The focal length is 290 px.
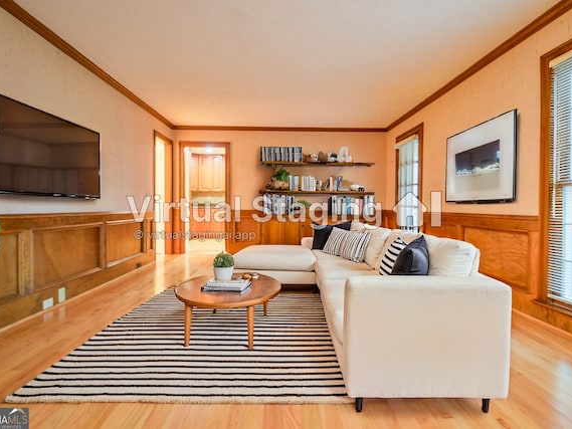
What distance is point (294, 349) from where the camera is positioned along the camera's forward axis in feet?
6.63

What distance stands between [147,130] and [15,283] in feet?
9.82

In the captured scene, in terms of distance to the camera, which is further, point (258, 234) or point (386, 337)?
point (258, 234)

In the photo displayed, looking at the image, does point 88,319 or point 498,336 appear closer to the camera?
point 498,336

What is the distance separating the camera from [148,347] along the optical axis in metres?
2.03

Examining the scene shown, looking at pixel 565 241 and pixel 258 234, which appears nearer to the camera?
pixel 565 241

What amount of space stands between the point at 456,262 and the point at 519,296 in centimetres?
149

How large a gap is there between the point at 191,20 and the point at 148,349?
8.45 feet

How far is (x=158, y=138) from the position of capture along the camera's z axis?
513cm

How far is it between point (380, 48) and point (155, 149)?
3.86 metres

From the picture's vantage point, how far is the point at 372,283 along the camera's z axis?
135cm

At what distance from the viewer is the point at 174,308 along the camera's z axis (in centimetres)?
279

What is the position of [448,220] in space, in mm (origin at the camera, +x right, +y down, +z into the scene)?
(2089, 77, 3725)

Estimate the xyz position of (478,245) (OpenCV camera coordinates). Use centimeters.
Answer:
(211, 34, 320)

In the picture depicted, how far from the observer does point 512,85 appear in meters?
2.72

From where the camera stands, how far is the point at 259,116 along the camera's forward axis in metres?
4.95

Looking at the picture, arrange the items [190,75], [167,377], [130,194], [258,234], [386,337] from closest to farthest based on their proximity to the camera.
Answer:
[386,337]
[167,377]
[190,75]
[130,194]
[258,234]

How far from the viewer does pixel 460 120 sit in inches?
137

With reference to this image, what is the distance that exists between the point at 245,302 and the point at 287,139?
4259 mm

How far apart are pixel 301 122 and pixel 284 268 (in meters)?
3.08

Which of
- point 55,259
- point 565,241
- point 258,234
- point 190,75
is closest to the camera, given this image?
point 565,241

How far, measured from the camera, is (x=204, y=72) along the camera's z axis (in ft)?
11.1

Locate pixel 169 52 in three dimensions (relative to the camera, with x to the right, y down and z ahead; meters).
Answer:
(-1.18, -1.63, 2.93)
